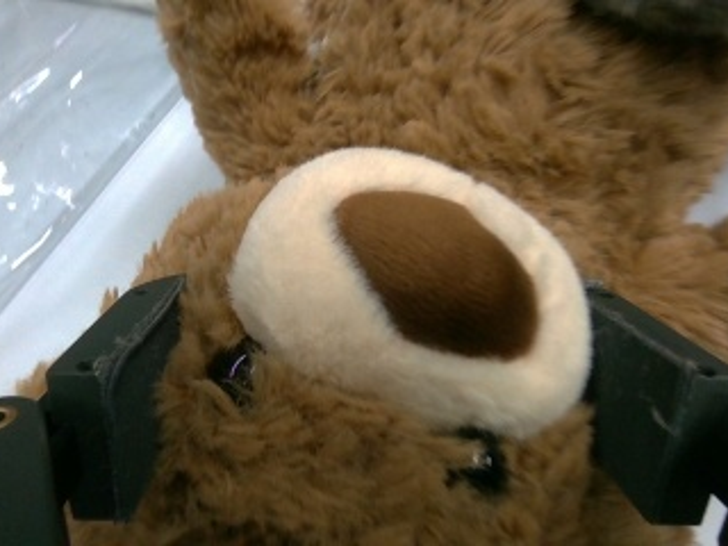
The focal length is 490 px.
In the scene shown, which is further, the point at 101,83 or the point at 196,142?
the point at 101,83

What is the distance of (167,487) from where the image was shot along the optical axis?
0.237 ft

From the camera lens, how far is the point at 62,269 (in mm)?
210

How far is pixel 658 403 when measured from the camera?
0.070 m

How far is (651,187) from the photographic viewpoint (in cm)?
13.2

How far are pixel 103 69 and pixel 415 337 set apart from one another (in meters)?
0.294

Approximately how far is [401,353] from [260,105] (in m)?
0.099

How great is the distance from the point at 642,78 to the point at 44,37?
339 mm

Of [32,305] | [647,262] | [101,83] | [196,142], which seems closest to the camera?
[647,262]

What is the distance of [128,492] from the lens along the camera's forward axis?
64 mm

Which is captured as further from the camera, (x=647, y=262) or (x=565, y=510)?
(x=647, y=262)

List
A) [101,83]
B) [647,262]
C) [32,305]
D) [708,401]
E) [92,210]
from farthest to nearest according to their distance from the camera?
[101,83] → [92,210] → [32,305] → [647,262] → [708,401]

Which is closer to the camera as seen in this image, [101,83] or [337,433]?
[337,433]

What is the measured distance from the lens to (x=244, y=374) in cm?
7.7

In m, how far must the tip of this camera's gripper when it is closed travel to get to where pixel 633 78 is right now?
0.087

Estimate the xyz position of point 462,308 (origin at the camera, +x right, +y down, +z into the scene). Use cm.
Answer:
(1.4, 0.5, 7.4)

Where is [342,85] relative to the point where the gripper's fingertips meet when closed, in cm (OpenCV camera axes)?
(-0.7, -6.0, 2.8)

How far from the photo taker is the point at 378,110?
0.135 metres

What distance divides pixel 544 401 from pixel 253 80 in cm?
11.5

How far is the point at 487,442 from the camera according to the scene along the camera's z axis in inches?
2.90

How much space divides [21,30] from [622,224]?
0.368 m

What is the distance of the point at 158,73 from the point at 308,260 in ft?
0.835

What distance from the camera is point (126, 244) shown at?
8.50 inches

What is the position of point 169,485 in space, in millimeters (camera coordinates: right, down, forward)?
(-30, 32, 72)

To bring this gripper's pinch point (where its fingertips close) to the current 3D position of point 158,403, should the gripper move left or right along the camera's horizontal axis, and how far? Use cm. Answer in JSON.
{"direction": "left", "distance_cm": 3.2}

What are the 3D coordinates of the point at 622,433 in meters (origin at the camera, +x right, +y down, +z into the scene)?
(0.038, 0.024, 0.076)

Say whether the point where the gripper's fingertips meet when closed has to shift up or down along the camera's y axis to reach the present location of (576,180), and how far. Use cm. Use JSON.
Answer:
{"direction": "up", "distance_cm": 3.0}
